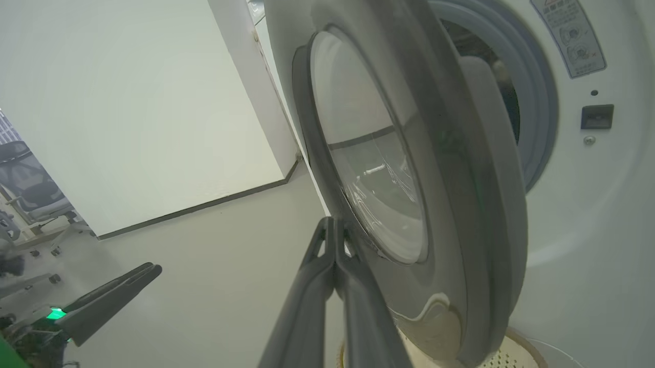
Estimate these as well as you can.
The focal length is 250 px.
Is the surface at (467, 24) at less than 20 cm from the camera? no
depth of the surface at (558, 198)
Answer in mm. 274 mm
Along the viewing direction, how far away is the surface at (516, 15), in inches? 8.8 in
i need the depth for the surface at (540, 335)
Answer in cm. 36.0 cm
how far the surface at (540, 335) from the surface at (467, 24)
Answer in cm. 43.6 cm
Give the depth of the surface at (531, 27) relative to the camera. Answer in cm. 22.1 cm
